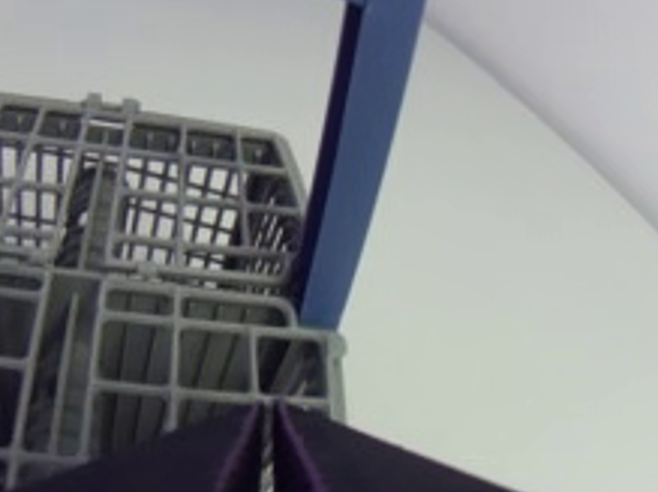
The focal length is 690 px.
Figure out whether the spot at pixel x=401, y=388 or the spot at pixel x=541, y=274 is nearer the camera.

spot at pixel x=401, y=388

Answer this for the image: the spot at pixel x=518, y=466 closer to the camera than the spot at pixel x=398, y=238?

yes

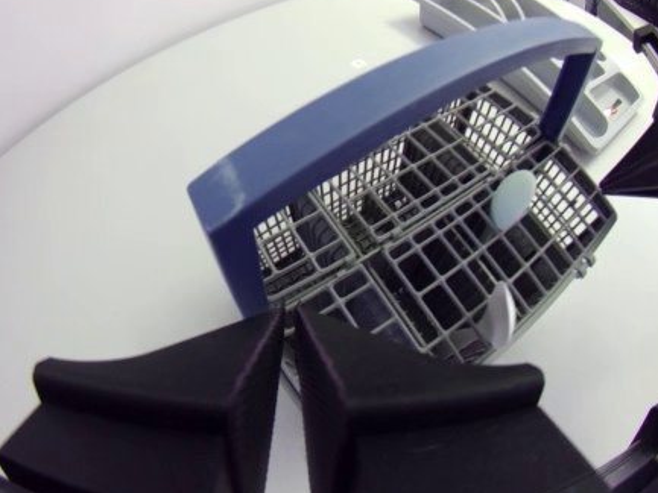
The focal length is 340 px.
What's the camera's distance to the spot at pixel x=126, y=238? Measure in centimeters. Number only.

30.4

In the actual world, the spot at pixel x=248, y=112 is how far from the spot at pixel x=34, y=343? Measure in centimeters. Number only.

36.1

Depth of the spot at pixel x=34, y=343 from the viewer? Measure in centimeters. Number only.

25.1

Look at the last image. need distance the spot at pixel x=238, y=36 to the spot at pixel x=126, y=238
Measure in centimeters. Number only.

37.4

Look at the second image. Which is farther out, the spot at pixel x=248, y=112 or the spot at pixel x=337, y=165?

spot at pixel x=248, y=112

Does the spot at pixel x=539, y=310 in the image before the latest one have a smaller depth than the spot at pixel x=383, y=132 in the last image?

no

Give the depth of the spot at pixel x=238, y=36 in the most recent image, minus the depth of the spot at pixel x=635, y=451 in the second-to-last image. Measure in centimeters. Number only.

13.5

